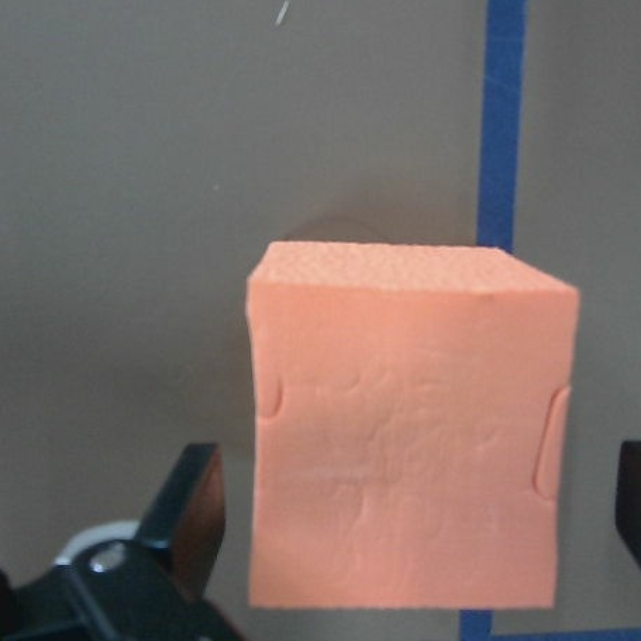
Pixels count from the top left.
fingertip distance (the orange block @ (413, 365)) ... 5.6cm
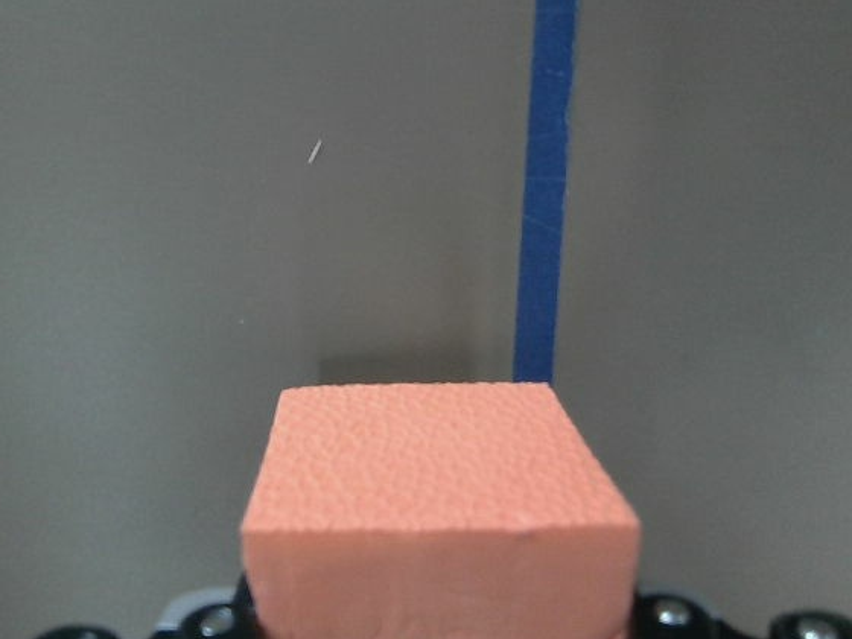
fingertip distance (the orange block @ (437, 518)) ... 6.0cm
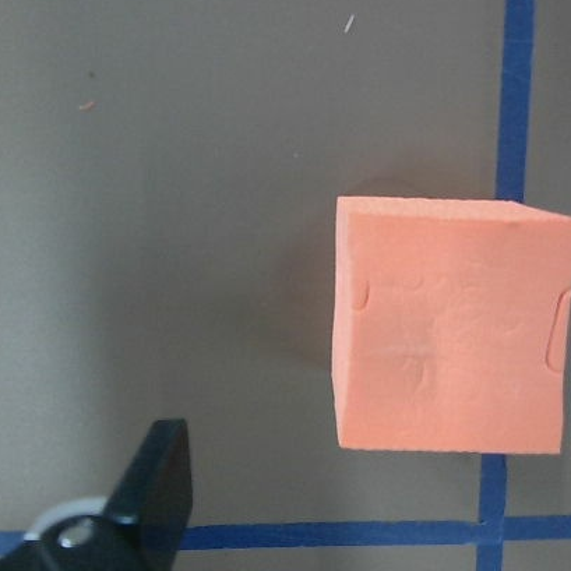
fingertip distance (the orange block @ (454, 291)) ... 4.0cm
